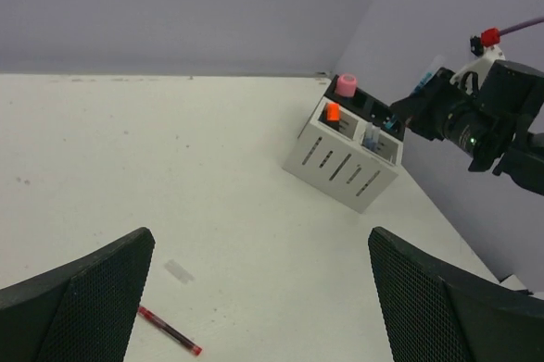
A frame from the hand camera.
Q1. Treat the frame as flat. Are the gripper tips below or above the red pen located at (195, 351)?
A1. In the frame, the gripper tips are above the red pen located at (195, 351).

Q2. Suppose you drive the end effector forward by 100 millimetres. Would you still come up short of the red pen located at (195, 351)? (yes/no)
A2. no

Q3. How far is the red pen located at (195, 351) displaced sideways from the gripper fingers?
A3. From here, 3.7 inches to the left.

